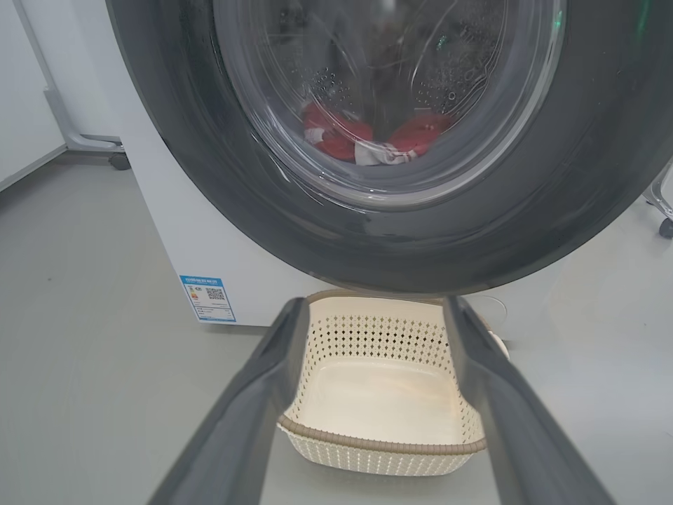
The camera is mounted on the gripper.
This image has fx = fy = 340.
What's the camera-distance offset of the wheeled stand leg @ [669, 224] beyond the spot at [441, 36], in cm? Round it.
49 centimetres.
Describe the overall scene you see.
A white front-loading machine with a large dark ring around its round door stands on a grey floor, with something red and white inside. A cream basket with a perforated side sits empty on the floor in front of it, between two grey gripper fingers. Parts of wheeled stands are visible off to the sides.
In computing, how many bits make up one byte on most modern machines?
Eight bits
What depth would a depth sensor at the camera report for the spot at [322, 212], in cm? Round it.
40 centimetres.
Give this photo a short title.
Laundry Basket Below a Washer
How far back from the lens is the cream basket @ [377, 393], in cm? Round it.
52 centimetres.
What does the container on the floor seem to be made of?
Plastic
Camera-to-spot at [165, 333] range, in cm? Round it.
63 centimetres.
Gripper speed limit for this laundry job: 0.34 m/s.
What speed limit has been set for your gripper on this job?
The gripper speed limit is 0.34 m/s.
